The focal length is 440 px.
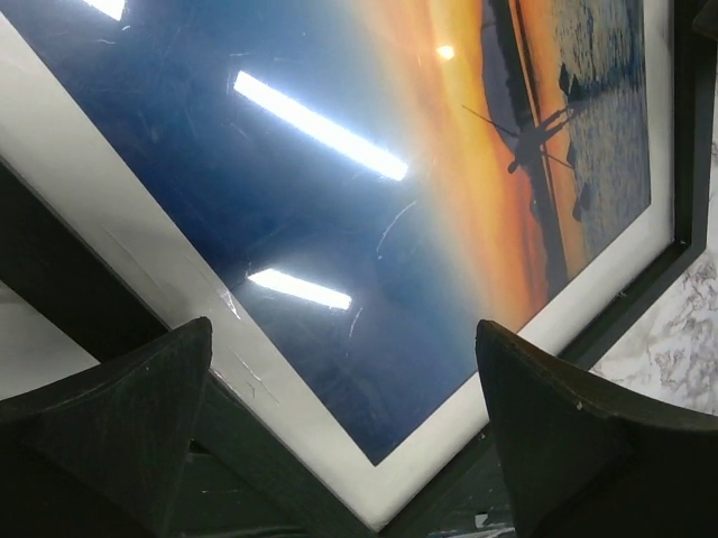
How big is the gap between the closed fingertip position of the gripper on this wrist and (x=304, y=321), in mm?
41

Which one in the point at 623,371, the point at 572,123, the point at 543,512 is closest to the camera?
the point at 543,512

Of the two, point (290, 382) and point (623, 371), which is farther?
point (623, 371)

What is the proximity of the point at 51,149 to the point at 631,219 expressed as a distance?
1.035 feet

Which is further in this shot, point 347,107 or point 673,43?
point 673,43

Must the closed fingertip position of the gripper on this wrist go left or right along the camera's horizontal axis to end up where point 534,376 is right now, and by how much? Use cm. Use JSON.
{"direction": "right", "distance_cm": 4.5}

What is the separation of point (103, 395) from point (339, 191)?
0.112m

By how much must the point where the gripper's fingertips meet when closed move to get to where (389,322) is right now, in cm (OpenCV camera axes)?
(2.0, 0.4, 6.1)

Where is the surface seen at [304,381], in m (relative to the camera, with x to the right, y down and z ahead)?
(-0.026, 0.048, 0.197)

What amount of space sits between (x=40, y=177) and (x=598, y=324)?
1.068 ft

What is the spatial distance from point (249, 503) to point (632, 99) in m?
0.296

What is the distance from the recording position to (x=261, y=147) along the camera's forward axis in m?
0.152

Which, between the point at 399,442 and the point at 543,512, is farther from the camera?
the point at 399,442

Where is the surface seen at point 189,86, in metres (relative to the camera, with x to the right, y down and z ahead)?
(-0.053, -0.058, 0.134)

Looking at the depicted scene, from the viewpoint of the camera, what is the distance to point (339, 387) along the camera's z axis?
209mm

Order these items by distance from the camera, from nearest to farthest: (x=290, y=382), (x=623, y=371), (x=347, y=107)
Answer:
(x=347, y=107) → (x=290, y=382) → (x=623, y=371)

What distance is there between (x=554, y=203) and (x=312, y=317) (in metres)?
0.152

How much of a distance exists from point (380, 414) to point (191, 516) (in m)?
0.099

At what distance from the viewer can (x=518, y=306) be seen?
0.852ft

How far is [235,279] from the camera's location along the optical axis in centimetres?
16.4

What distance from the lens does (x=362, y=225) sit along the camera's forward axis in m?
0.184

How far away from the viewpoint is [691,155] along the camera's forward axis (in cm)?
29.4

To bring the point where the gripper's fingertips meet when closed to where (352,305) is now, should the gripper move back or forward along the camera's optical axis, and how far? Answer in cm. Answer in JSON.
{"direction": "forward", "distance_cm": 4.7}

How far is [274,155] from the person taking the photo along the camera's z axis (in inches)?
6.10

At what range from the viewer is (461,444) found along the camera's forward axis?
28.0 cm

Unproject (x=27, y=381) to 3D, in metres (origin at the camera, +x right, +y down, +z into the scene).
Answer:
(-0.107, 0.034, 0.139)

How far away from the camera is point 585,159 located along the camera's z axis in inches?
9.61
